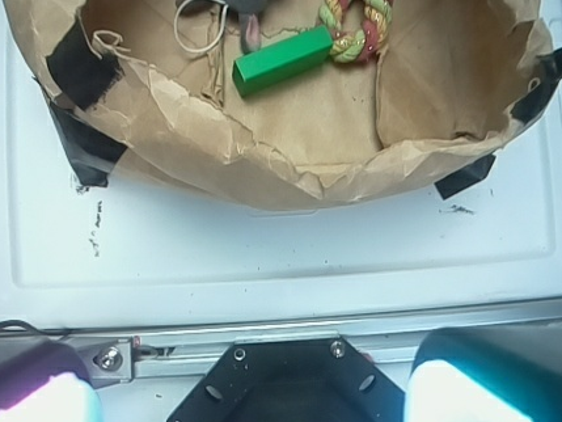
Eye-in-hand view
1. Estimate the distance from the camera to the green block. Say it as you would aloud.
twenty-six centimetres
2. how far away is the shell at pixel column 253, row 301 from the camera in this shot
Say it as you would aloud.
not visible
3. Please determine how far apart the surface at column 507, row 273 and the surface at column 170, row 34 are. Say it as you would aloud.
twenty-seven centimetres
